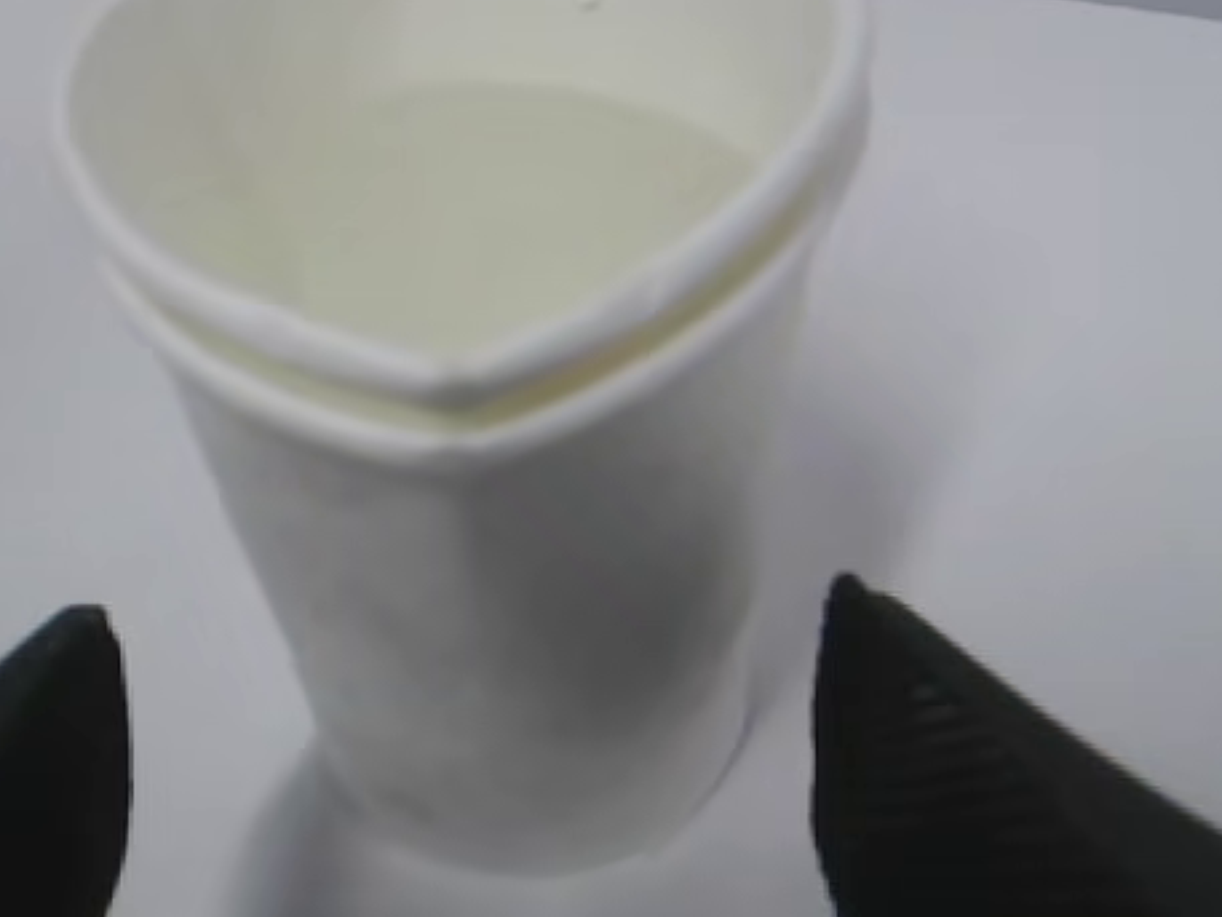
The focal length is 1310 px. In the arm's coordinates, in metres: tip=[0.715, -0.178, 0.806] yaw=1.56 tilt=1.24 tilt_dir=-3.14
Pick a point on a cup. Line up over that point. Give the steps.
Cup: at (450, 415)
Where the gripper would land: (471, 700)
Offset right in the picture ≈ 0.000 m
Offset up in the picture ≈ -0.010 m (as if seen from straight overhead; perspective puts the point's pixel above the landing spot)
Picture right, in the arm's axes = (cos(yaw), sin(yaw)) = (cos(1.56), sin(1.56)) = (0.011, 1.000)
Picture up, in the arm's axes = (-sin(yaw), cos(yaw)) = (-1.000, 0.011)
Move = offset right * picture right + offset up * picture up = 0.000 * (0.011, 1.000) + (-0.010) * (-1.000, 0.011) = (0.010, 0.000) m
New position = tip + move = (0.715, -0.178) + (0.010, 0.000) = (0.725, -0.178) m
Length of the move = sqrt(0.010^2 + 0.000^2) = 0.010 m
Lined up before moving (within 0.02 m)? 0.010 < 0.02, so yes
